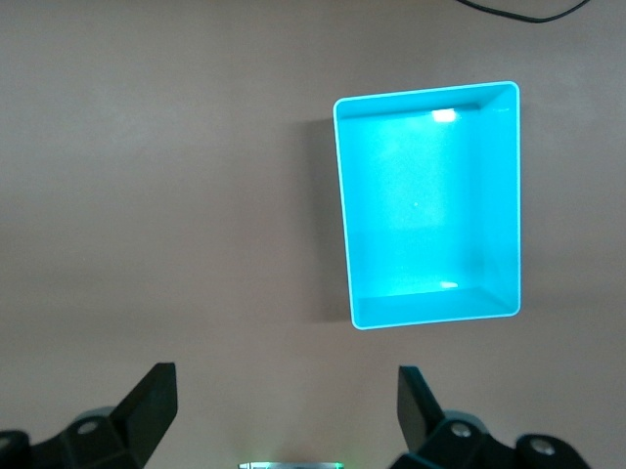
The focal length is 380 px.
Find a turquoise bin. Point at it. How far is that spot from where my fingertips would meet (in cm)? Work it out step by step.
Where the fingertips would meet: pixel (290, 373), depth ≈ 16.4 cm
Turquoise bin: pixel (428, 156), depth ≈ 58.7 cm
Forward = object depth − fingertip depth = 58.7 − 16.4 = 42.3 cm
Right of the fingertips ≈ 18.7 cm
Down from the fingertips ≈ -18.3 cm
Straight-line distance = √(forward² + right² + down²) = √(42.3² + 18.7² + (-18.3)²) = 49.7 cm
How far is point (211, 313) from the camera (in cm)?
64.6
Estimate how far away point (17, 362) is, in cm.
67.1
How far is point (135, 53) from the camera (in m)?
0.576
